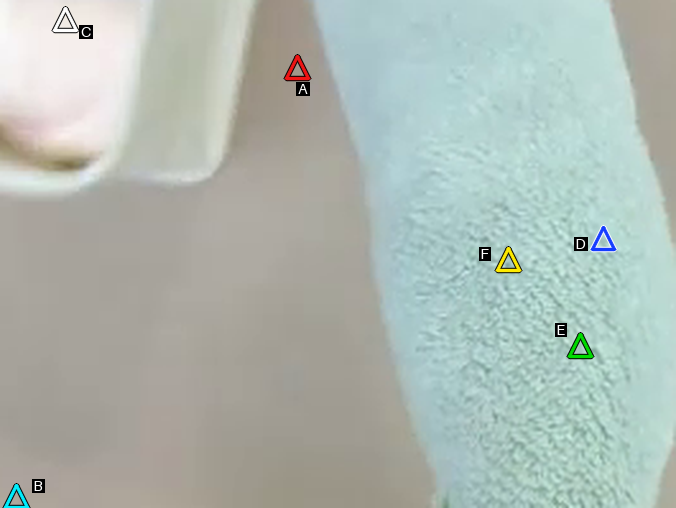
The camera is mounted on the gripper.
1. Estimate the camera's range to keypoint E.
Roughly 11.8 centimetres from the viewpoint.
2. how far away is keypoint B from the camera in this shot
Somewhere near 51.2 centimetres.
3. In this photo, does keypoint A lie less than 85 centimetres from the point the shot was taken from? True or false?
True.
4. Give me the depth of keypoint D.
12.3 centimetres, roughly.
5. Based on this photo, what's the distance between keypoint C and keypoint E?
About 33.8 centimetres apart.
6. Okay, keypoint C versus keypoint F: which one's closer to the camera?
Looks like keypoint F.
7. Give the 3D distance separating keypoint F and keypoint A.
About 35.8 centimetres.
